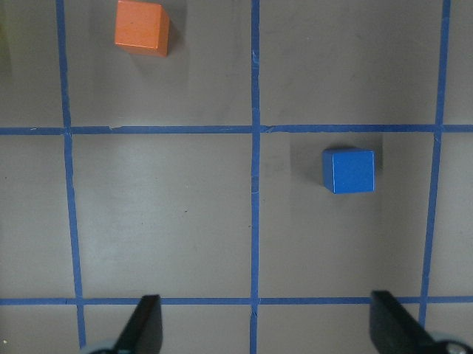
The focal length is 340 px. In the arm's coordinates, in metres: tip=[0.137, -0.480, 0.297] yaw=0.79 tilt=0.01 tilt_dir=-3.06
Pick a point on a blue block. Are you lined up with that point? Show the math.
Blue block: pixel (349, 167)
Going straight down, the gripper lands at: (250, 201)
Gap right in the image ~ 0.117 m
Gap up in the image ~ 0.047 m
Image right, in the arm's axes = (cos(yaw), sin(yaw)) = (cos(0.79), sin(0.79)) = (0.704, 0.710)
Image up, in the arm's axes = (-sin(yaw), cos(yaw)) = (-0.710, 0.704)
Move = gap right * image right + gap up * image up = 0.117 * (0.704, 0.710) + 0.047 * (-0.710, 0.704) = (0.049, 0.116) m
Goal = tip + move = (0.137, -0.480) + (0.049, 0.116) = (0.186, -0.364) m
Distance to move = sqrt(0.049**2 + 0.116**2) = 0.126 m
Lined up (within 0.02 m)? 0.126 >= 0.02, so no
